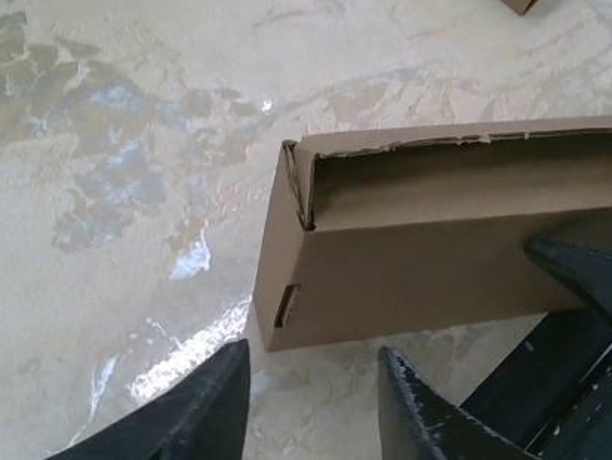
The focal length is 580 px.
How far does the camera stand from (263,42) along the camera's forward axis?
13.68 inches

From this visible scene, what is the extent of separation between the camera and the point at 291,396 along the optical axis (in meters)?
0.268

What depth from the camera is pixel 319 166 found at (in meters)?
0.165

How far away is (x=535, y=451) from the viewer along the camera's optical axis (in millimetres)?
271

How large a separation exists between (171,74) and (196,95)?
19 millimetres

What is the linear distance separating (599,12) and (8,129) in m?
0.387

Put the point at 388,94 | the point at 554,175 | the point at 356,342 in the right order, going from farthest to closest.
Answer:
the point at 388,94, the point at 356,342, the point at 554,175

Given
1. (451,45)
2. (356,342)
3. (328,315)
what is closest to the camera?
(328,315)

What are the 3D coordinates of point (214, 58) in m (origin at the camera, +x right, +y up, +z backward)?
(-0.052, 0.097, -0.338)

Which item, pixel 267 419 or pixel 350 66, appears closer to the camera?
pixel 267 419

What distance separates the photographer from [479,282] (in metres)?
0.231

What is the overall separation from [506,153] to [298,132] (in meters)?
0.166

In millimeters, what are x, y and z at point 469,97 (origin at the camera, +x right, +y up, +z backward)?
(101, 81, -355)

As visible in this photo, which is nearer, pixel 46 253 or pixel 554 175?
pixel 554 175

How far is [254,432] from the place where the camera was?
25.9 cm

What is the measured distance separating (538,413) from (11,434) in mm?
246

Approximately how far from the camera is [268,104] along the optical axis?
1.085 ft

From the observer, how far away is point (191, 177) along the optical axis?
30.6cm

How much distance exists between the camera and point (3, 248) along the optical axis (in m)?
0.277

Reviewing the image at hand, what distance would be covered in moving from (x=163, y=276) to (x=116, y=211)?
0.042 m

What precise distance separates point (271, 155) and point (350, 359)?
11.8cm

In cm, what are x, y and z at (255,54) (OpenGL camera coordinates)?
(-2.9, 10.1, -34.3)

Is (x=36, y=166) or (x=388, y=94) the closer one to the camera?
(x=36, y=166)
